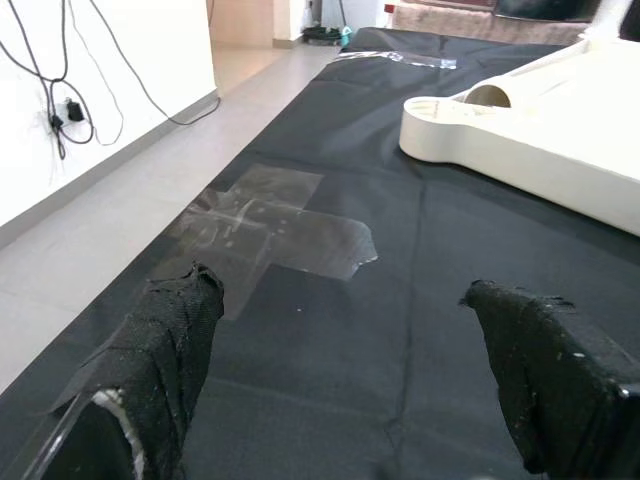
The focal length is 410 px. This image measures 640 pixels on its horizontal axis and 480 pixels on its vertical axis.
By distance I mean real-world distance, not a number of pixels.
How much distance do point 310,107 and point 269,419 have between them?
0.328 m

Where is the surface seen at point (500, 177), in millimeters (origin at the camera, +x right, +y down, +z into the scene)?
(131, -52, 316)

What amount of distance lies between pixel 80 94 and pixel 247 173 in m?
1.289

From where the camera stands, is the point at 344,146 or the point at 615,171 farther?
the point at 344,146

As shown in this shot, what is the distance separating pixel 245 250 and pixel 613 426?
208mm

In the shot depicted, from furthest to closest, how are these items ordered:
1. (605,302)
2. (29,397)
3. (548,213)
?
(548,213), (605,302), (29,397)

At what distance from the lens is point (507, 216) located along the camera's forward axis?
0.291 meters

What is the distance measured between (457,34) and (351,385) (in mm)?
1022

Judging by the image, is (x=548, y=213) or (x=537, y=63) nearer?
(x=548, y=213)

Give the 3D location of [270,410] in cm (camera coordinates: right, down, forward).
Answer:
(-2.4, 6.8, 17.1)

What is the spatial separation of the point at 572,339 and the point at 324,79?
1.559 feet

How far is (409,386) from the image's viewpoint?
18.4cm

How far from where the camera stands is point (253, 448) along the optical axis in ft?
0.524

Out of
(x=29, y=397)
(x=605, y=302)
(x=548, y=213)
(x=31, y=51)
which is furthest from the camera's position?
(x=31, y=51)

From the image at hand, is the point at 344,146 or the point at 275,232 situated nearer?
the point at 275,232

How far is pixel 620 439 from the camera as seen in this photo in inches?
2.37

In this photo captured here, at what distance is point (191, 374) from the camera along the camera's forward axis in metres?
0.080

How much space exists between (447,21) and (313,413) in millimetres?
1039

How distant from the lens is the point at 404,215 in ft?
0.937

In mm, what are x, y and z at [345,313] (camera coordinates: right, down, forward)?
(9, 35, 214)

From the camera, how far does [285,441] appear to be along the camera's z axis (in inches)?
6.40

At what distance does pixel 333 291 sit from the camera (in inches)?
8.90

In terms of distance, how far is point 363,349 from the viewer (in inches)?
7.80
